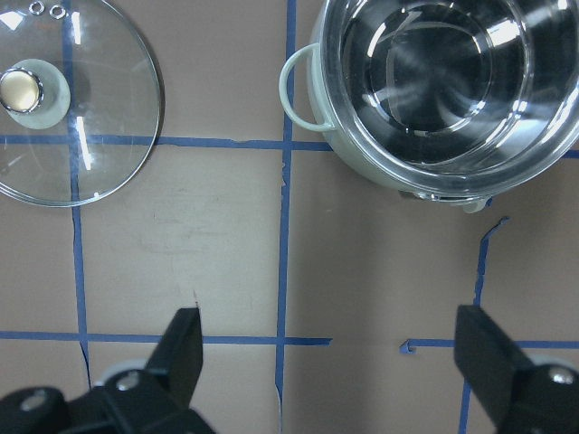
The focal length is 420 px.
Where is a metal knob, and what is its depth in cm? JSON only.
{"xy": [21, 86], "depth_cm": 39.2}
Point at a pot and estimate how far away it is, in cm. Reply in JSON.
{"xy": [445, 99], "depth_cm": 42.8}
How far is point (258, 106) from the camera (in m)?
0.47
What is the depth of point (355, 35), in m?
0.40
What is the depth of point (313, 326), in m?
0.51
